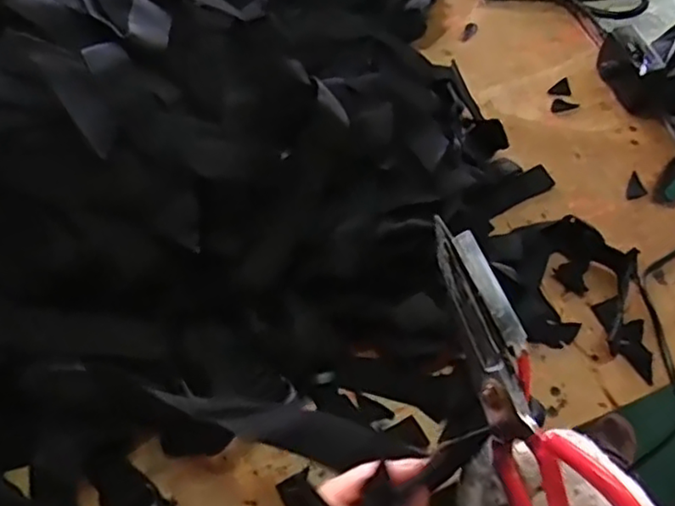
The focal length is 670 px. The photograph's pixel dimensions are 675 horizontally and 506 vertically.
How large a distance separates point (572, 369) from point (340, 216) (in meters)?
0.210

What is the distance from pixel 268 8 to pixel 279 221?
0.166 meters

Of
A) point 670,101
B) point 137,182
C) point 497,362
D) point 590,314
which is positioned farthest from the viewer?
point 670,101

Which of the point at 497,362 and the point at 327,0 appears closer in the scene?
the point at 497,362

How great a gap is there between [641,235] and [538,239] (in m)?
0.095

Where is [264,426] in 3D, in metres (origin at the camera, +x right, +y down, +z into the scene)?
(-0.040, 0.098, 0.381)

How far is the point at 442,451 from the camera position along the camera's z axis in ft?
1.025

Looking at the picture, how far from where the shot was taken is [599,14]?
666mm

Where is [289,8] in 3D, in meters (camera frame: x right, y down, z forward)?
(-0.035, -0.185, 0.519)

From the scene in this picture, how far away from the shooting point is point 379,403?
0.480 m

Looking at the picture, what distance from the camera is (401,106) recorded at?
49.0 cm

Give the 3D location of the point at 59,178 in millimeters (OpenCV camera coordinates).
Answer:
(-164, -44, 426)

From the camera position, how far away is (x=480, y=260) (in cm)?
29.9

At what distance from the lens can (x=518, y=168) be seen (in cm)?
57.3

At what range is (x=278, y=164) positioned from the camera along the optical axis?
46.3 cm

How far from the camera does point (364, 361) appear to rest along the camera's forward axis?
0.491m

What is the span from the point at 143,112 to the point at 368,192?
0.505 feet

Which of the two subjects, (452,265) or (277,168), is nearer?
(452,265)

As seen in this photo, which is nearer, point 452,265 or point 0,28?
point 452,265

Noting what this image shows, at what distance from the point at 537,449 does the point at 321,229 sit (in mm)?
239

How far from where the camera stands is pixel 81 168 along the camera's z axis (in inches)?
16.80

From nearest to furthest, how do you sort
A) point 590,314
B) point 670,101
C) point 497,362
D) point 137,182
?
point 497,362 → point 137,182 → point 590,314 → point 670,101

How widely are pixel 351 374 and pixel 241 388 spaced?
8.4cm
